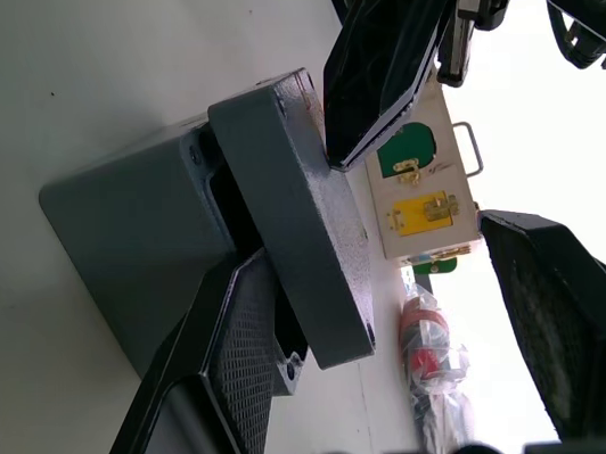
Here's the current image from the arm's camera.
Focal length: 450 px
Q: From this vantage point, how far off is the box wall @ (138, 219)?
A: 10.1 centimeters
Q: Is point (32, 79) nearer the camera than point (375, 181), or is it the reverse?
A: point (32, 79)
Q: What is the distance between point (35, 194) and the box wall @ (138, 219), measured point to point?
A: 2.7 centimeters
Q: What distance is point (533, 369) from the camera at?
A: 7.8 centimeters
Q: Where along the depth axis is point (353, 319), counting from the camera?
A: 10.7 centimeters
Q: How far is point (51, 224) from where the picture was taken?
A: 10.6 centimeters
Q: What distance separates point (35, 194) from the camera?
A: 10.5 centimeters
